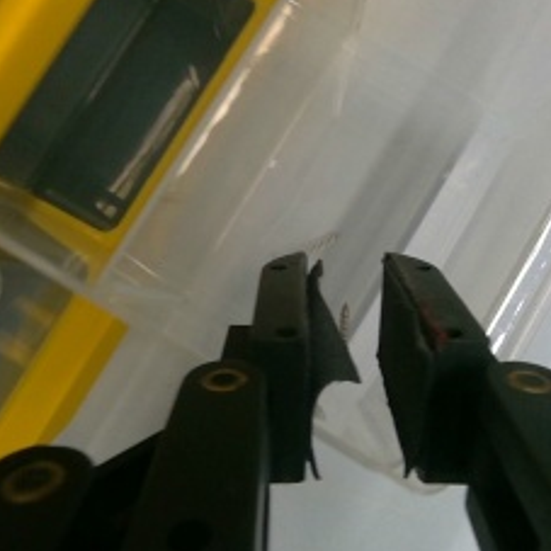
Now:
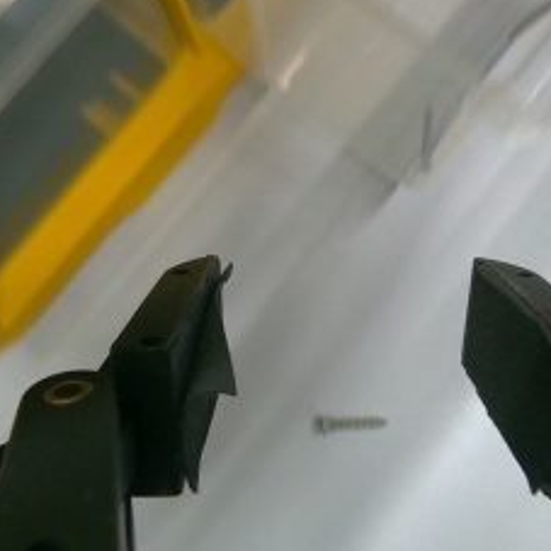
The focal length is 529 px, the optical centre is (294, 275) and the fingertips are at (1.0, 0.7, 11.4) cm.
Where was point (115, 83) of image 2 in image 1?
[25, 310]
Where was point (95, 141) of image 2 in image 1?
[15, 374]
